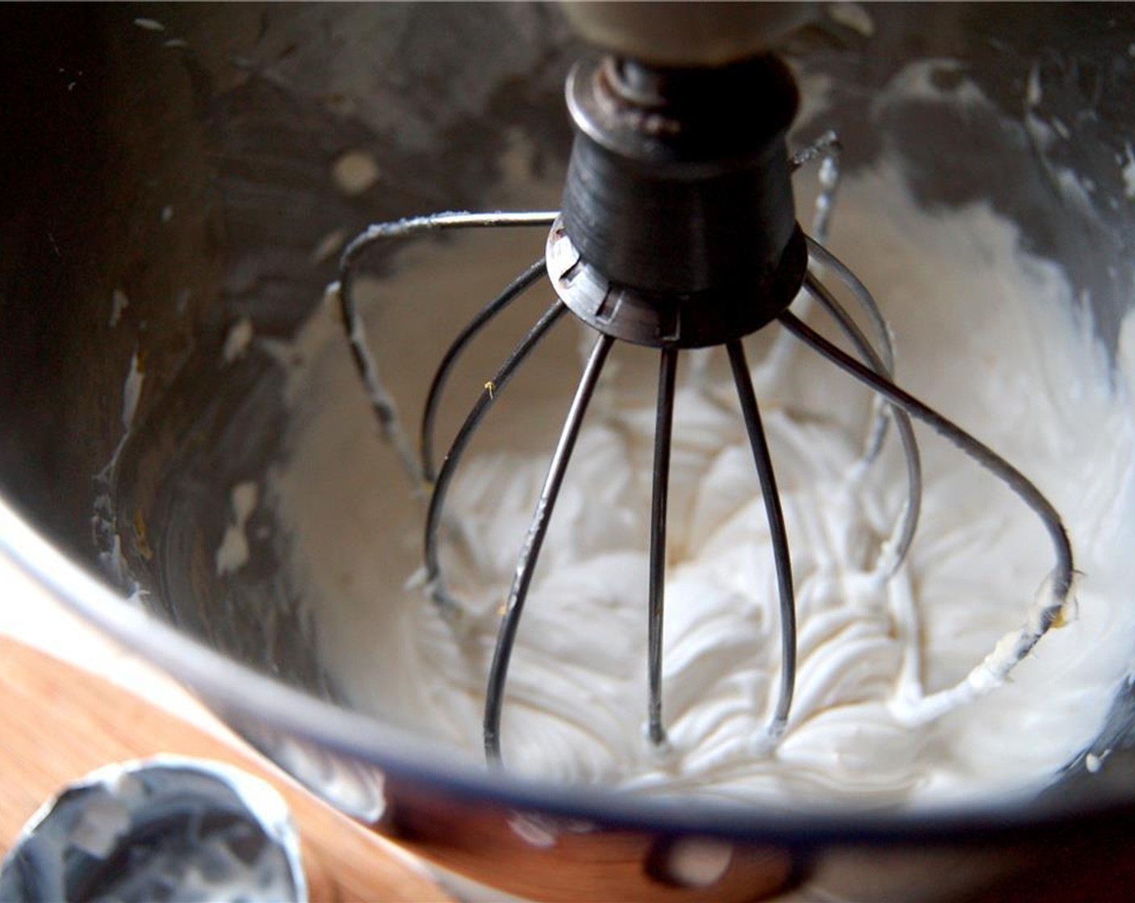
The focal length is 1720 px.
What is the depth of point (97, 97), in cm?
36.2
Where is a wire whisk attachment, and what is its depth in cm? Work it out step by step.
Position in the image: (678, 292)
Edges: (570, 76), (899, 718)
Span in pixels = √((899 - 570)² + (718 - 76)²) = 721 px
Real span ≈ 12.5 cm
Depth = focal length × real span / span in pixels = 1720 × 12.5 / 721 = 29.8 cm
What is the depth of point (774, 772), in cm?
40.0
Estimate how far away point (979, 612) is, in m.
0.43
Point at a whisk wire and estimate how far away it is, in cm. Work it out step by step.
Position in the image: (538, 542)
Edges: (487, 756), (603, 334)
Span in pixels = √((603 - 487)² + (756 - 334)²) = 438 px
Real span ≈ 8.4 cm
Depth = focal length × real span / span in pixels = 1720 × 8.4 / 438 = 33.0 cm
